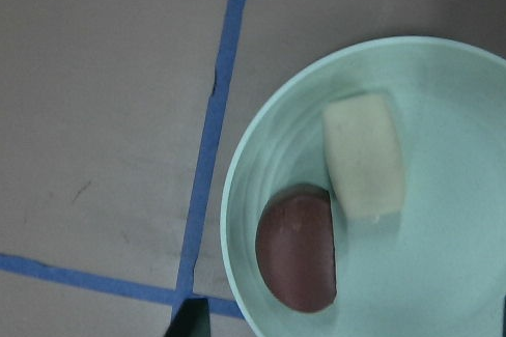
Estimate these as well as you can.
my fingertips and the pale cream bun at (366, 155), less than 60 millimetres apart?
no
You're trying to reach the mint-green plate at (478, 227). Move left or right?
right
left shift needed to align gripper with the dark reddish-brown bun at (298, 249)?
yes
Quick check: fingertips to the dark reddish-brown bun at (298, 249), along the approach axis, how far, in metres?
about 0.075 metres
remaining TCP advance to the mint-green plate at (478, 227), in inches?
about 4.4 inches
